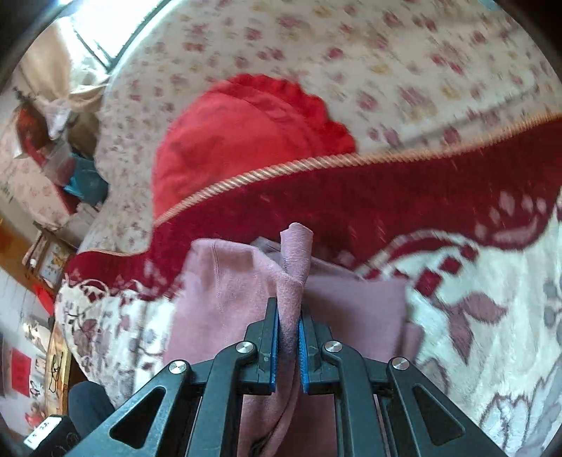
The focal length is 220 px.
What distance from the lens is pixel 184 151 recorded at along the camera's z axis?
26.8 cm

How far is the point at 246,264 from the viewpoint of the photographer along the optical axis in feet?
0.524

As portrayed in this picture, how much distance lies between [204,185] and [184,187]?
4.5 centimetres

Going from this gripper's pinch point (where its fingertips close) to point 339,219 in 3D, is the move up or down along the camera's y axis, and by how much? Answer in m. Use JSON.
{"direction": "up", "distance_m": 0.067}

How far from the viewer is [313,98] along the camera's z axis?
0.793 feet

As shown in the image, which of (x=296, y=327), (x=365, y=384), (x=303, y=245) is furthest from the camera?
(x=303, y=245)

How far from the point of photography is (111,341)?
0.318m

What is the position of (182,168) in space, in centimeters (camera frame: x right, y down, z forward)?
(-14.7, -11.8, 28.0)

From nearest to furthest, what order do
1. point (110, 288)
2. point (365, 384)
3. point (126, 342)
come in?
point (365, 384) < point (126, 342) < point (110, 288)

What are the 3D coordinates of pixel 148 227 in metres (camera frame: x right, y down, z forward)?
(-0.416, -0.069, 0.579)

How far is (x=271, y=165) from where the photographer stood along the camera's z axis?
228 mm

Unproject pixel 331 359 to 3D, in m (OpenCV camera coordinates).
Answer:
(0.018, 0.041, 0.072)

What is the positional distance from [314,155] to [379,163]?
0.074m

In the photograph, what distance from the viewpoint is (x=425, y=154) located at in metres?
0.198

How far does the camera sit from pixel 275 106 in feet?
0.753

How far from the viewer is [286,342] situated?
100 millimetres

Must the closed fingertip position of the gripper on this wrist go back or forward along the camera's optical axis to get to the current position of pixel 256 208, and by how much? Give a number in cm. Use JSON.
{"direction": "forward", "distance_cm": 9.4}

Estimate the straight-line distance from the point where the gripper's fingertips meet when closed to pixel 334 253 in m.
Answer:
0.110

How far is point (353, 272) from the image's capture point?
0.698ft

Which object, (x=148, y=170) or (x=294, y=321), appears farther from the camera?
(x=148, y=170)

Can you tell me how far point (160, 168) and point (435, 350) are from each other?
0.437 meters

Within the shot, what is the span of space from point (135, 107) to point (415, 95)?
0.630 metres

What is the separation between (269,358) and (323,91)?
31.6cm

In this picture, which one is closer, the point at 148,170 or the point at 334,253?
the point at 334,253

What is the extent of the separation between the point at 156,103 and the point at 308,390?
578 mm

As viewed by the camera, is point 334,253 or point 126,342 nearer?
point 334,253

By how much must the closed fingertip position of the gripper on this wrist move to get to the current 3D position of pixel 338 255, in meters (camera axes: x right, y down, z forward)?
(0.057, -0.030, 0.091)
